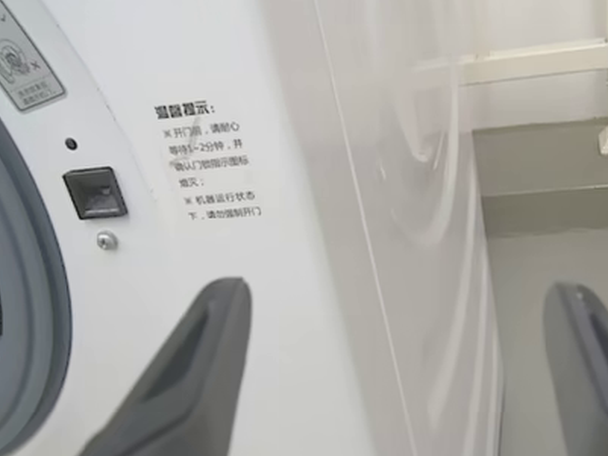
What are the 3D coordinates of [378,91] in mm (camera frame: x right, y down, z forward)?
(34, -64, 341)

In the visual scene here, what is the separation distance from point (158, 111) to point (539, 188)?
773 millimetres

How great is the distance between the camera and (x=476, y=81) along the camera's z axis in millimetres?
985

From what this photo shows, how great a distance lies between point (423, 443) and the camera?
0.388 m

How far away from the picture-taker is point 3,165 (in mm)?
306

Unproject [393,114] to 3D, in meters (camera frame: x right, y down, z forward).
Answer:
(0.045, -0.057, 0.368)

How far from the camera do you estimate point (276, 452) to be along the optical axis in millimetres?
322

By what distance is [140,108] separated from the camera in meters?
0.254

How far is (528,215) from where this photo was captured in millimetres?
960

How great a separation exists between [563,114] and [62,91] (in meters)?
0.881

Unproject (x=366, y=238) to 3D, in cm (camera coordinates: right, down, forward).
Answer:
(2.6, 0.4, 31.2)

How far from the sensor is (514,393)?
73.2cm

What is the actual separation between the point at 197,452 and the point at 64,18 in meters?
0.199

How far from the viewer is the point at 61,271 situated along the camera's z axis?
0.331 metres

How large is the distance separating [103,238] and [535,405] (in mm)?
531

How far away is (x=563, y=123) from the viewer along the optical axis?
1039 mm

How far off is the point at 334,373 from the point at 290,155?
9.2 centimetres
